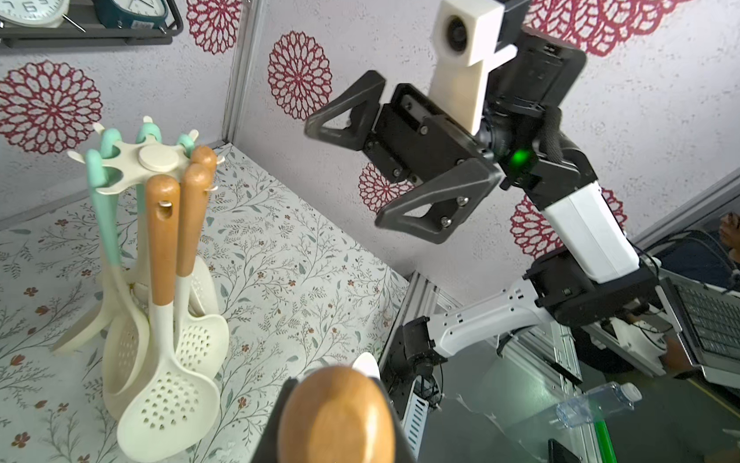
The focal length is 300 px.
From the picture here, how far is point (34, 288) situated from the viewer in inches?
16.94

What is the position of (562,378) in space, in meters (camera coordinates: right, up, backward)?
(0.560, -0.406, -0.944)

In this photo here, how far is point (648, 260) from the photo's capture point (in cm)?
41.6

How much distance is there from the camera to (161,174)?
192 mm

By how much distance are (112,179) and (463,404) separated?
766mm

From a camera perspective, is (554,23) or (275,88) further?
(275,88)

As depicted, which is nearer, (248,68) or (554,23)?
(554,23)

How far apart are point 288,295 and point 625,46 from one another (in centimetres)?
77.6

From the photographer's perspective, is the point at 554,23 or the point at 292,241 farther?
the point at 292,241

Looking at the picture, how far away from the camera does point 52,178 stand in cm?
52.0

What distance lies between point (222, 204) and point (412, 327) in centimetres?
54.1

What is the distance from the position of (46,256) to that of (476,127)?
0.704 meters

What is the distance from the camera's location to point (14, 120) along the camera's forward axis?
42.1 centimetres

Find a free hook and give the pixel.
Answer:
(218, 160)

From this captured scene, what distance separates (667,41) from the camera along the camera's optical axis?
1.808 ft

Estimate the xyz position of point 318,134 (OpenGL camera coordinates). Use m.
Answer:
(-0.046, 0.077, -0.247)

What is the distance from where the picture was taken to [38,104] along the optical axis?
43.9 cm

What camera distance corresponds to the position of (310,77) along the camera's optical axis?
774 millimetres
